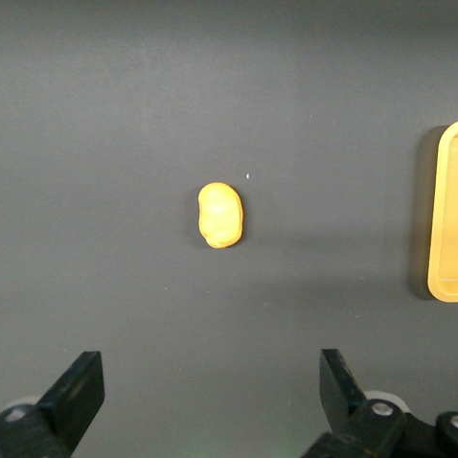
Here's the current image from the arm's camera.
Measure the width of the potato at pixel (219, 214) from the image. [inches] Something like 2.5 inches.
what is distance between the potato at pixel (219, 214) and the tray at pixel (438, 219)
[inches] Roughly 12.2 inches in a straight line.
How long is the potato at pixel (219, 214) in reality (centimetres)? Probably 9.5 centimetres.
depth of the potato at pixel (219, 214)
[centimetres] That's 51.2 centimetres.
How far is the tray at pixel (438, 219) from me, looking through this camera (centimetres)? I'd estimate 52.5 centimetres.
